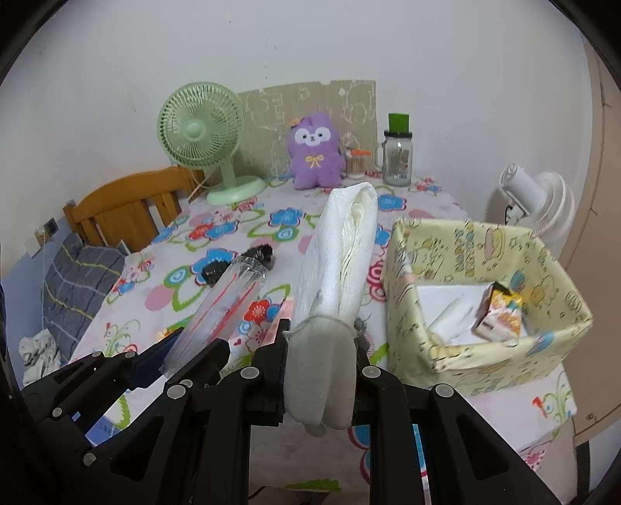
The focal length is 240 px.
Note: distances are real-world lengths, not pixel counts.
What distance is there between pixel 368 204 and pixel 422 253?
189 mm

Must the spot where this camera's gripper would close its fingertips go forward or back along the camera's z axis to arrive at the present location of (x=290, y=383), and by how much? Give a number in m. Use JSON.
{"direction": "back", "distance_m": 0.061}

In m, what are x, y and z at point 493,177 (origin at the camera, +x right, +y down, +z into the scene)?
(0.648, -0.310, 0.609)

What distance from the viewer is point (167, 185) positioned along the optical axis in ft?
2.277

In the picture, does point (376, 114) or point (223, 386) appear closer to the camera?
point (223, 386)

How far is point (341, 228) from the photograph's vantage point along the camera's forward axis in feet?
0.256

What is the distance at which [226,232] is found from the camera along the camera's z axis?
1.490ft

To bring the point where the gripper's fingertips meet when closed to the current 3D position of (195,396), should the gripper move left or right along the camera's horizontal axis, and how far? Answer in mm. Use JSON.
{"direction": "left", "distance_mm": 41}

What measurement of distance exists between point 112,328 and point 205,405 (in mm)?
353

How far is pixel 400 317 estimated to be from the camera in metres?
0.167

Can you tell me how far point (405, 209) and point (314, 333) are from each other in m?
0.451

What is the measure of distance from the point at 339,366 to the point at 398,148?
0.566 metres

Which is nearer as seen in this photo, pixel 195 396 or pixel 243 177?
pixel 195 396

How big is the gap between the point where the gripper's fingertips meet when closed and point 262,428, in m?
0.124

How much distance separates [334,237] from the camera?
76mm

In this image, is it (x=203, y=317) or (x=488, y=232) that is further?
(x=488, y=232)

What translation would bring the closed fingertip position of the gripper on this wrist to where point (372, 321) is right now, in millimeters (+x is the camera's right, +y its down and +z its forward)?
(71, 25, 128)

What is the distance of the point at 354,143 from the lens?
62.3cm

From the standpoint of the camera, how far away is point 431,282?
263mm

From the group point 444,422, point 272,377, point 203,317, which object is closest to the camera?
point 444,422

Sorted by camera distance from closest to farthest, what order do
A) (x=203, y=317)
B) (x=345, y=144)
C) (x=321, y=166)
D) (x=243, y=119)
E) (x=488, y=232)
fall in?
(x=203, y=317), (x=488, y=232), (x=243, y=119), (x=321, y=166), (x=345, y=144)

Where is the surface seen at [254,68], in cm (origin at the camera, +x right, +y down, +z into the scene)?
(-15.4, -55.6, 49.2)

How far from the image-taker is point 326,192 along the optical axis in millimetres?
552

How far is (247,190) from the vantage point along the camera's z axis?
23.18 inches

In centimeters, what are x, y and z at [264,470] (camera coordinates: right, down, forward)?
(-3.7, 17.0, 14.3)

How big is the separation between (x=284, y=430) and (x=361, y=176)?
0.612m

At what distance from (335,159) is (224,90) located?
316mm
